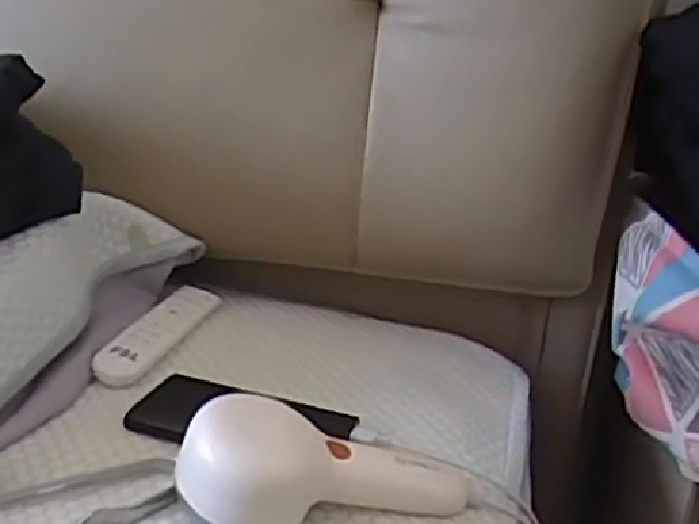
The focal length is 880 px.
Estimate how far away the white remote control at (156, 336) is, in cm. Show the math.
Edge pixels: (99, 382), (207, 290)
Real span across the line of sight ≈ 11.3 cm
Apparent span = √((207 - 99)² + (382 - 290)²) = 142 px
Depth = focal length · real span / apparent span = 880 · 11.3 / 142 = 70.0 cm
